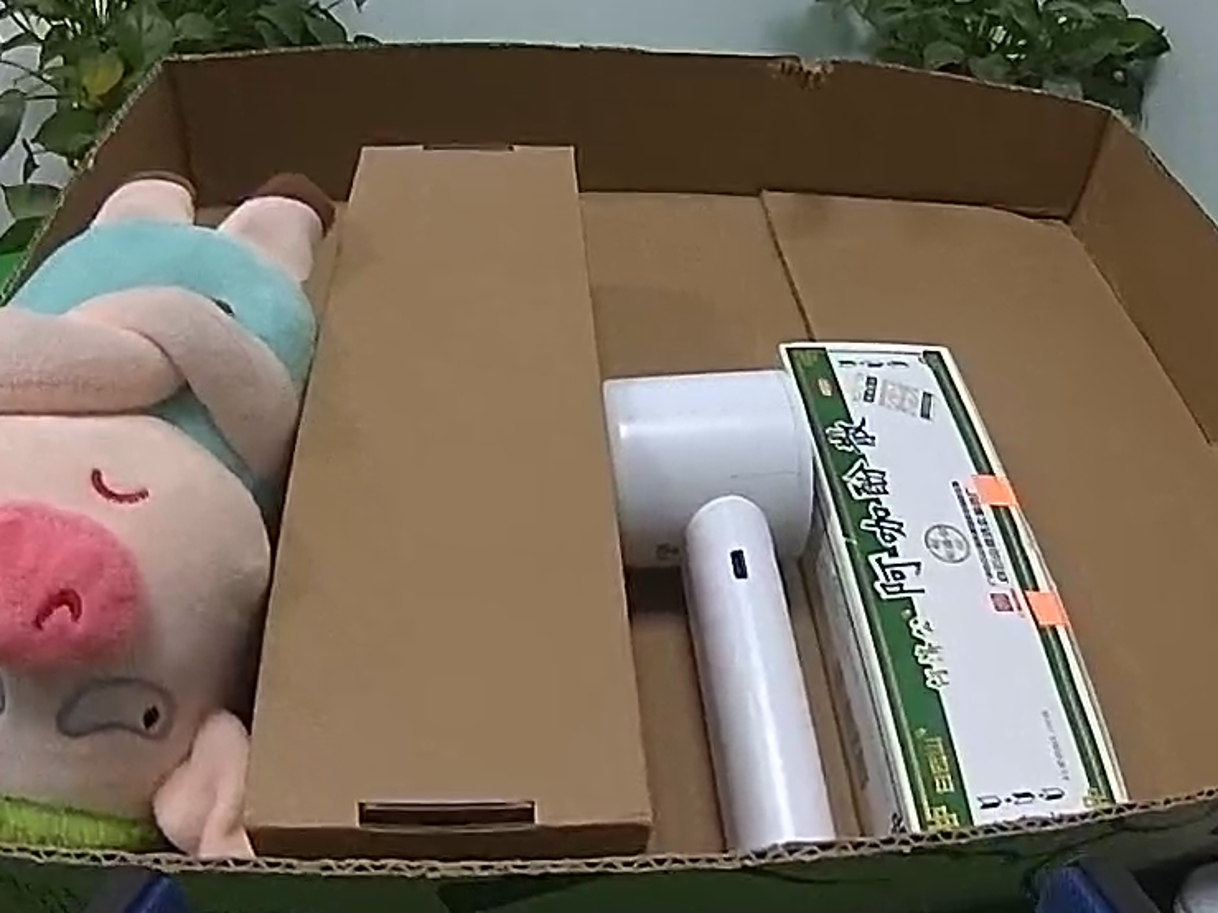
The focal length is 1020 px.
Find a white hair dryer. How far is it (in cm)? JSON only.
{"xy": [729, 549], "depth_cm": 29.2}
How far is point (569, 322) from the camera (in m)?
0.302
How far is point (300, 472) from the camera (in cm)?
25.9
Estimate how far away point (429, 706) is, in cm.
21.8
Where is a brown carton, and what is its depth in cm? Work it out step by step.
Position in the image: (449, 500)
Edges: (287, 501), (613, 501)
Apparent size = 613 - 287 = 326 px
Physical size ~ 8.4 cm
Depth = focal length * physical size / apparent size = 1020 * 8.4 / 326 = 26.3 cm
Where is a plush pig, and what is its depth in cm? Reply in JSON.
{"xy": [68, 549], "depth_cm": 19.4}
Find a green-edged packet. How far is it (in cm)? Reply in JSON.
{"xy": [941, 582], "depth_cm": 29.4}
